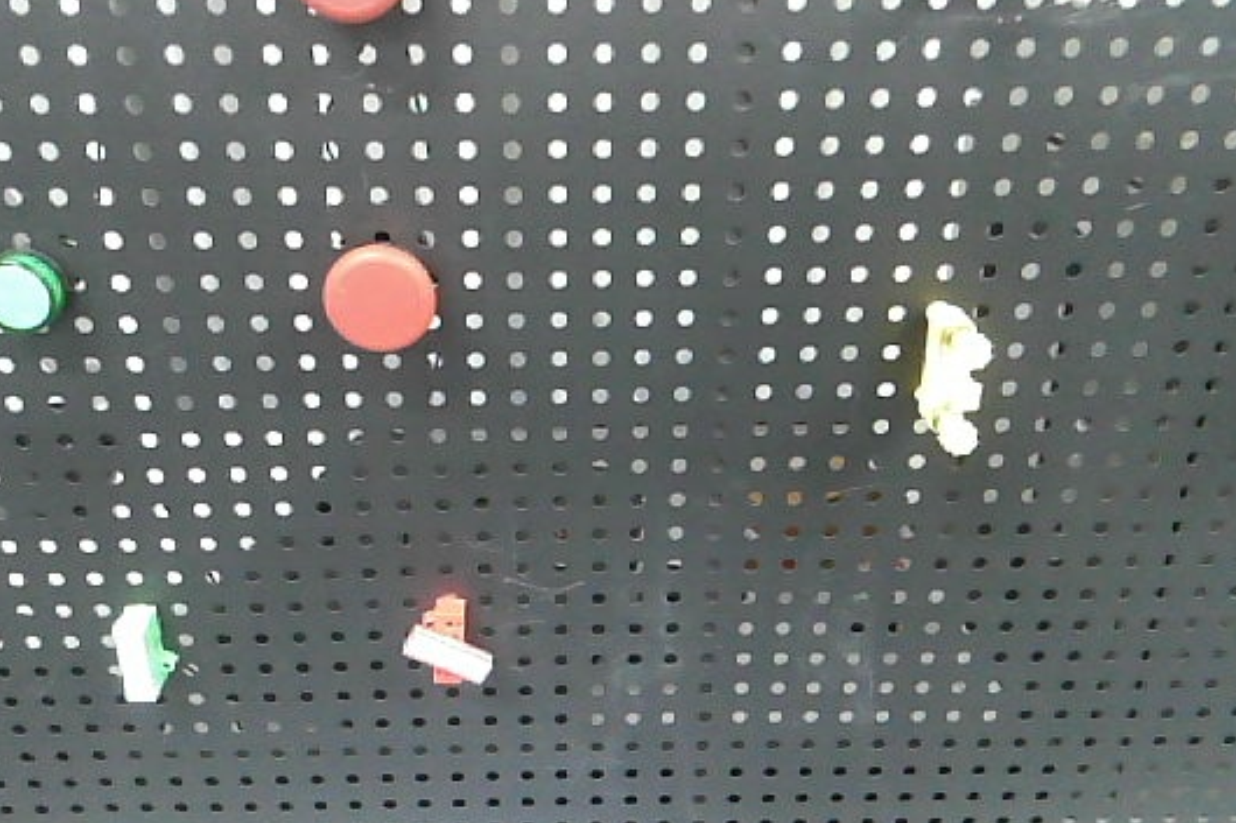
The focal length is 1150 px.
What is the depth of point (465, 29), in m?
0.382
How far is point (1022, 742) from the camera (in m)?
0.522
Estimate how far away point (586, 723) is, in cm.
51.0
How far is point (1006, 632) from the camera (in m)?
0.497
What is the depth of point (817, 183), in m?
0.406
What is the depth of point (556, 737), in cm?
51.6
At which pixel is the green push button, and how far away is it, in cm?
(19, 292), 40.6 cm
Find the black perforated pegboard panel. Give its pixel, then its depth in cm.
(374, 406), 44.0 cm
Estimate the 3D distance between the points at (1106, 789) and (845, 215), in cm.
31.0
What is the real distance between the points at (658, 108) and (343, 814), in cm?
34.6
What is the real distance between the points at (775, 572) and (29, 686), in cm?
32.5
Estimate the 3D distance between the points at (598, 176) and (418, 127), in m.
0.064
